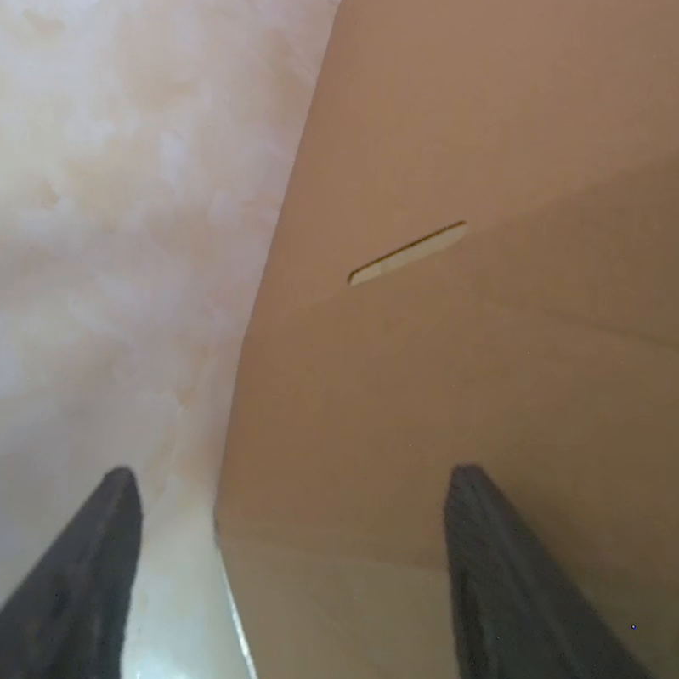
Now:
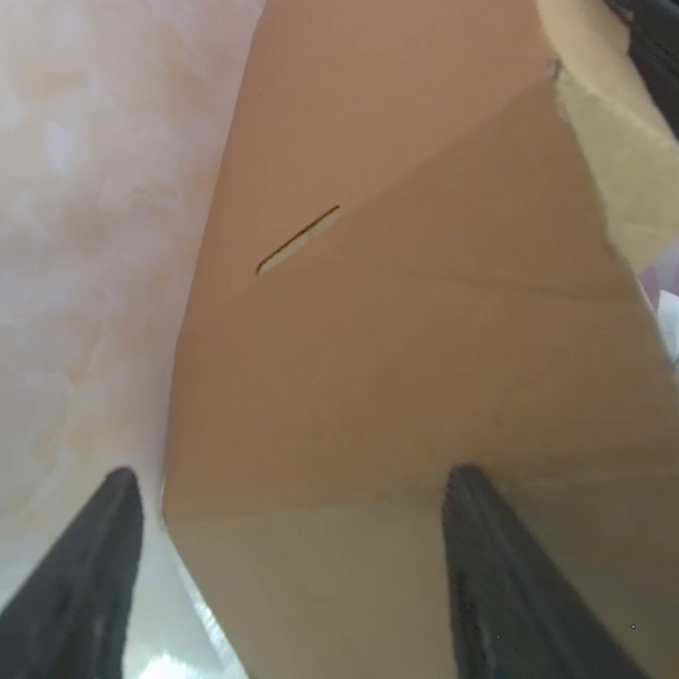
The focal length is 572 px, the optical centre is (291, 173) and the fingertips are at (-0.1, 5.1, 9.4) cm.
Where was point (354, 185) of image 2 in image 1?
[485, 200]
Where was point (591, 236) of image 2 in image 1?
out of view
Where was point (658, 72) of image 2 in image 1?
out of view
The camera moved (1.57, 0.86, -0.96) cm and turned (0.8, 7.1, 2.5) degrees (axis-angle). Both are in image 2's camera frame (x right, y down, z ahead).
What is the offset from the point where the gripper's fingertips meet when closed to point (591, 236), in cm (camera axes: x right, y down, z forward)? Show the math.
Same point in image 1: out of view, so can't triangulate
Depth by eye ≈ 8.5 cm
Right of the camera = (x − centre x) × depth ÷ focal length = (591 − 291) × 8.5 ÷ 572 = 4.5 cm
Down from the camera = (y − centre y) × depth ÷ focal length = (236 − 173) × 8.5 ÷ 572 = 0.9 cm
Offset = (right, down, depth) − fingertips = (4.5, 0.9, 8.5) − (-0.1, 5.1, 9.4) = (4.6, -4.2, -0.9) cm
Between the fingers? no
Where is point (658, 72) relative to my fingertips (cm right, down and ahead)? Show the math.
Same point in image 1: out of view, so can't triangulate
Depth by eye ≈ 14.6 cm
Right of the camera ≈ 9.4 cm
Down from the camera ≈ -2.4 cm
Offset = (right, down, depth) − fingertips = (9.4, -2.4, 14.6) − (-0.1, 5.1, 9.4) = (9.5, -7.5, 5.2) cm
Between the fingers? no
